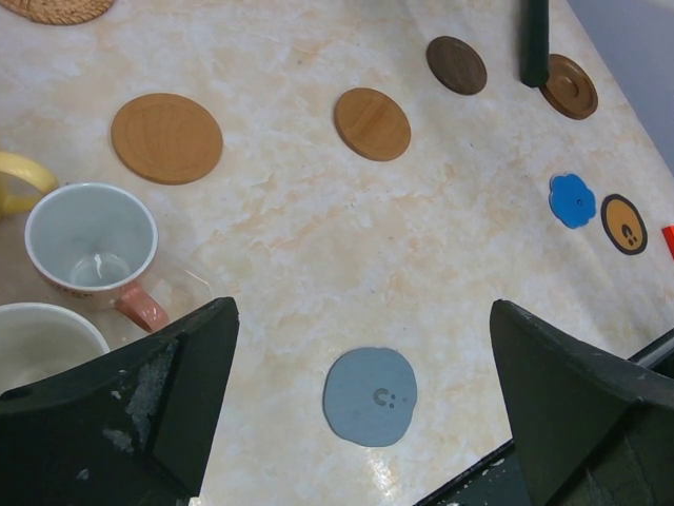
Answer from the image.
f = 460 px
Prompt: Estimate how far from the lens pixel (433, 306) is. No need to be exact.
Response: 44 centimetres

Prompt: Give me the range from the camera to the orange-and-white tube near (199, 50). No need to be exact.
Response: I can't answer that: there isn't an orange-and-white tube in the photo.

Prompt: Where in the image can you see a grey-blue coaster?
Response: (371, 395)

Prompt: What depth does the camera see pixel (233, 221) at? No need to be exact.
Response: 40 centimetres

